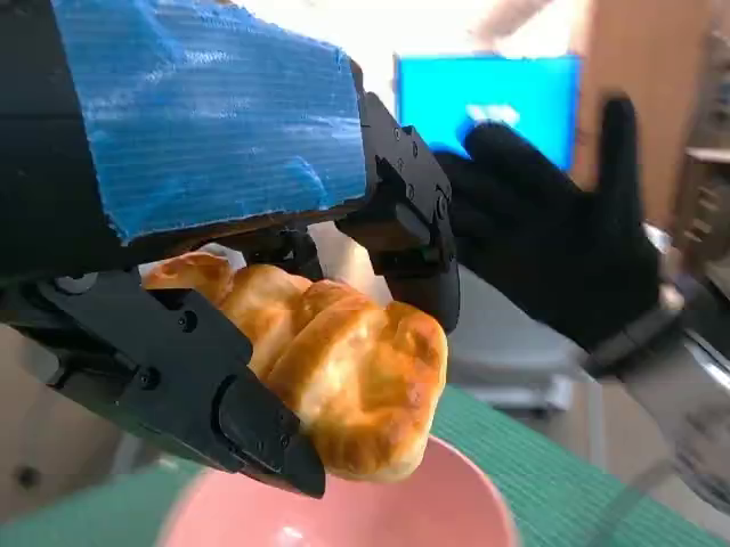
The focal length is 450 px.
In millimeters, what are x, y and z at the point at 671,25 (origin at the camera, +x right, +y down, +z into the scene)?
(2099, -1712, 3024)

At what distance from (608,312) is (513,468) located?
0.245 m

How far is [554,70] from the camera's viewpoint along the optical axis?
1.256 m

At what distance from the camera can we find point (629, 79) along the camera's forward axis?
3.208 m

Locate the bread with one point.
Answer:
(343, 369)

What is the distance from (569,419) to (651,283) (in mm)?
1707

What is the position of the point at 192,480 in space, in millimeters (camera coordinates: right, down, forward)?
(-162, 193, 420)

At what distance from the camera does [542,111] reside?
1290 millimetres

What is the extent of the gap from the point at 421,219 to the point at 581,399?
1.837 m

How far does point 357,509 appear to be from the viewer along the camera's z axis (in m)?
0.348

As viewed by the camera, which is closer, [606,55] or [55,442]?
[55,442]

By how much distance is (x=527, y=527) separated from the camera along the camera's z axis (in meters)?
0.359

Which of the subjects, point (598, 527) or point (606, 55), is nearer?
point (598, 527)

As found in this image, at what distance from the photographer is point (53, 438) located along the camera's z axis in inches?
51.47

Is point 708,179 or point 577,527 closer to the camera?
point 577,527

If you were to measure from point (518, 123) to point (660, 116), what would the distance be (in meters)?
2.581

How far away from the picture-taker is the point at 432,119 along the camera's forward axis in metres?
1.267

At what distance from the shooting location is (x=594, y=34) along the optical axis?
3296 mm
